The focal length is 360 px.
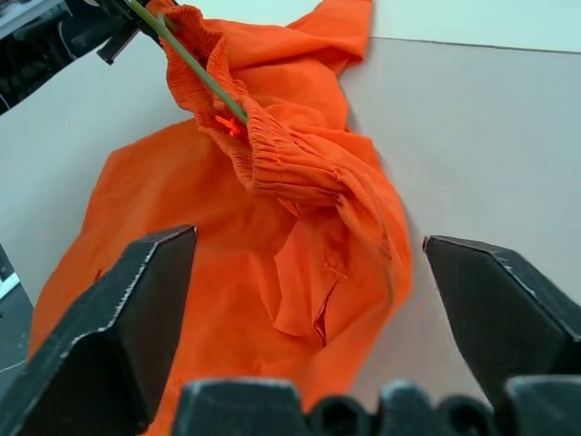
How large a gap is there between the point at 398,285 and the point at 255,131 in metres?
0.093

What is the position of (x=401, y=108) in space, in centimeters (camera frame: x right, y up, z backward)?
(9.2, 8.6, -28.5)

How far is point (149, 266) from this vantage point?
0.068 metres

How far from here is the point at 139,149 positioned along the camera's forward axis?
336 mm

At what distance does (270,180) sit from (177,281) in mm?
81

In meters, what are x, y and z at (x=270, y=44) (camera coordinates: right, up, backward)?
(-0.013, 0.149, -0.308)

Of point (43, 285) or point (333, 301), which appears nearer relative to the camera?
point (333, 301)

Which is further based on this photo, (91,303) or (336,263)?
(336,263)

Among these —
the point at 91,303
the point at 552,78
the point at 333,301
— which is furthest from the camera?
the point at 552,78

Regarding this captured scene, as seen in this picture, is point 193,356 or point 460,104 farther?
point 460,104

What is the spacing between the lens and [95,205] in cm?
31.2

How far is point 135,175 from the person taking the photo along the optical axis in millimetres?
315

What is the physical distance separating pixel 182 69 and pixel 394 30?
0.230 metres

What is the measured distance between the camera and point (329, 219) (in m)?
0.181

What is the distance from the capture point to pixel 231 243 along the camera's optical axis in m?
0.233

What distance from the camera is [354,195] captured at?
0.159 m

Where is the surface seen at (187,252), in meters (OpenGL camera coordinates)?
(-0.026, -0.010, -0.094)

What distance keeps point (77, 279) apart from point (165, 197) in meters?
0.089

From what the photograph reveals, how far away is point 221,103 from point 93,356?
18.0cm

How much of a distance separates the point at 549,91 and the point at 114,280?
0.292 m

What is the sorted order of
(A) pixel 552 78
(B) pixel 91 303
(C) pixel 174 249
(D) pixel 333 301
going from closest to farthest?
1. (B) pixel 91 303
2. (C) pixel 174 249
3. (D) pixel 333 301
4. (A) pixel 552 78

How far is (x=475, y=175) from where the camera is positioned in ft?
0.714

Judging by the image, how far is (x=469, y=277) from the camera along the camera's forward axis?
0.081 metres
